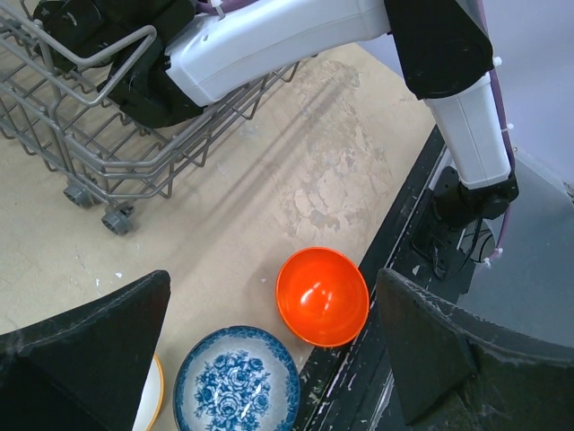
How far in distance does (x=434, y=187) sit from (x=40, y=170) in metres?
0.576

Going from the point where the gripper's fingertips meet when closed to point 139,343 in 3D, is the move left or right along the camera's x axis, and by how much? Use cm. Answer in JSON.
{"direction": "left", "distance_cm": 4.3}

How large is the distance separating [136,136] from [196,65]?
0.725ft

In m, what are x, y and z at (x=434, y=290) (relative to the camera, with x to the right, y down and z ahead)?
(0.208, 0.104, 0.505)

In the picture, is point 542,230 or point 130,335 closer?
point 130,335

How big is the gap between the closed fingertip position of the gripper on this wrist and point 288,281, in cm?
26.6

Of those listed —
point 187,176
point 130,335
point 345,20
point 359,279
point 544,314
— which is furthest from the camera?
point 544,314

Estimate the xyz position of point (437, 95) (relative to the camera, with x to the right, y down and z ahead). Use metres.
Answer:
(0.124, -0.104, 0.294)

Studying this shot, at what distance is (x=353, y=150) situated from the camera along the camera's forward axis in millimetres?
581

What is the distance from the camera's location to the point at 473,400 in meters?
0.072

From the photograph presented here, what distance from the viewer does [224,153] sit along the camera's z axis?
49.6 cm

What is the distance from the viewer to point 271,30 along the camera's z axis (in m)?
0.257

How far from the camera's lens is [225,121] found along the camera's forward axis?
51.6cm

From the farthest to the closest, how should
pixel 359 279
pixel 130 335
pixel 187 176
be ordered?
pixel 187 176 > pixel 359 279 > pixel 130 335

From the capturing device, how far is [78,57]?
253mm

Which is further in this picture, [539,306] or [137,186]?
[539,306]

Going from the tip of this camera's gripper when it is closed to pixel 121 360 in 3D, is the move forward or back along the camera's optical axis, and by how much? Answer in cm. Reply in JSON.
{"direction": "back", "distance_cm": 4.4}

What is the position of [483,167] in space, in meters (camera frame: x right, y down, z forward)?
(0.228, -0.060, 0.410)

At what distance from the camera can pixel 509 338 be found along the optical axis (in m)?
0.075

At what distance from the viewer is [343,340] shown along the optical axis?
0.379m

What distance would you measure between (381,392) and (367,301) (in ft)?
0.386

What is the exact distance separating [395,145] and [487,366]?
594 millimetres

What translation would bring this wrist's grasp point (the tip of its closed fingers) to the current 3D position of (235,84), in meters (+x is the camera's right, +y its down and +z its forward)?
(-0.040, -0.138, 0.147)

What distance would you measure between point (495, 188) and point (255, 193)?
316 mm

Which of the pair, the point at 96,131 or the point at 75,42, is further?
the point at 96,131

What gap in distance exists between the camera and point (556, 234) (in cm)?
64.4

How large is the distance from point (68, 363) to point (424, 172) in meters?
0.619
